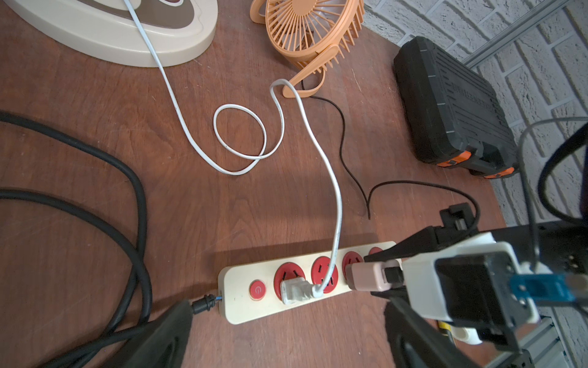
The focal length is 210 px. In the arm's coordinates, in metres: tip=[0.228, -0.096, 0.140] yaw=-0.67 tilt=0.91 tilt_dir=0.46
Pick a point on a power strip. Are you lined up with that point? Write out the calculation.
Power strip: at (250, 302)
Where the gripper would land, going straight down: (233, 286)
Offset right in the picture ≈ 0.016 m
Offset up in the picture ≈ -0.013 m
Picture right, in the arm's axes = (cos(yaw), sin(yaw)) = (cos(-0.67), sin(-0.67)) = (0.784, -0.621)
Picture up, in the arm's axes = (-sin(yaw), cos(yaw)) = (0.621, 0.784)
Move = offset right * picture right + offset up * picture up = 0.016 * (0.784, -0.621) + (-0.013) * (0.621, 0.784) = (0.004, -0.020) m
Goal = tip + move = (0.228, -0.096) + (0.004, -0.020) = (0.232, -0.116) m
Length of the move = sqrt(0.004^2 + (-0.020)^2) = 0.02040 m
Lined up (within 0.02 m)? 0.02040 >= 0.02, so no
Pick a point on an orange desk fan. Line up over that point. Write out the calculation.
Orange desk fan: at (309, 27)
Where the gripper would land, going straight down: (233, 286)
Offset right in the picture ≈ 0.061 m
Offset up in the picture ≈ 0.284 m
Picture right, in the arm's axes = (cos(yaw), sin(yaw)) = (cos(-0.67), sin(-0.67)) = (0.784, -0.621)
Picture up, in the arm's axes = (-sin(yaw), cos(yaw)) = (0.621, 0.784)
Move = offset right * picture right + offset up * picture up = 0.061 * (0.784, -0.621) + 0.284 * (0.621, 0.784) = (0.224, 0.185) m
Goal = tip + move = (0.228, -0.096) + (0.224, 0.185) = (0.452, 0.089) m
Length of the move = sqrt(0.224^2 + 0.185^2) = 0.291 m
Lined up before the move (within 0.02 m)? 0.291 >= 0.02, so no
